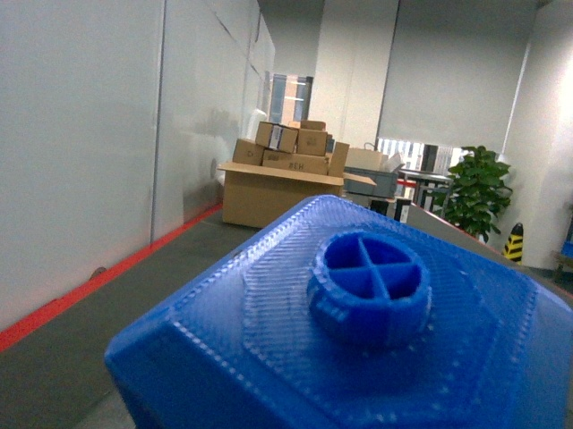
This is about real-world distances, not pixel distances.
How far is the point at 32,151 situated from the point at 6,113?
7.9 centimetres

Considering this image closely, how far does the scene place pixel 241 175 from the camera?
4.704 ft

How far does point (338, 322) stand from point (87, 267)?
2.962 feet

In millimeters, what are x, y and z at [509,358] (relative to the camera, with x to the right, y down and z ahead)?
(40, 25, 66)

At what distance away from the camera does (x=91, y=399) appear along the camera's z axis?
1.556 ft

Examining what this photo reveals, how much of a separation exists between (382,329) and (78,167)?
83.5 centimetres

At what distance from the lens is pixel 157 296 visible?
0.785 metres

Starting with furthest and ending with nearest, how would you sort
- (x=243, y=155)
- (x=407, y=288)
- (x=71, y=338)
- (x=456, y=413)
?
(x=243, y=155) > (x=71, y=338) > (x=407, y=288) > (x=456, y=413)

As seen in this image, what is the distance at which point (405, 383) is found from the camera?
0.202ft

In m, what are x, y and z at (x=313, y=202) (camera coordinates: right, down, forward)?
(0.006, -0.007, 0.117)

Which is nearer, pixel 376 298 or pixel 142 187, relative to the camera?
pixel 376 298

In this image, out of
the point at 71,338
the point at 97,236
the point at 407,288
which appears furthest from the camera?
the point at 97,236

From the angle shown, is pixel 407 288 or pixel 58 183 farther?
pixel 58 183

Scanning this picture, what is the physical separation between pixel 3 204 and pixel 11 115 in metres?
0.142

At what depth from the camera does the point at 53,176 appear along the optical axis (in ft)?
2.223

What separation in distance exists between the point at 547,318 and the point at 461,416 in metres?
0.036

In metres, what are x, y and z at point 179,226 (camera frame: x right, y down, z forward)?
(-0.436, 0.010, 1.373)

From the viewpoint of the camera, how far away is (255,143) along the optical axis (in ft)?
4.725

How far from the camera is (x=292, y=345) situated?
6.6 centimetres

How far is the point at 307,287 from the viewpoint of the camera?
7.5 centimetres

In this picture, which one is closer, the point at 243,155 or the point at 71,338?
the point at 71,338

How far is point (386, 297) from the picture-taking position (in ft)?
0.220

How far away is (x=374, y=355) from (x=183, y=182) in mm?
1372
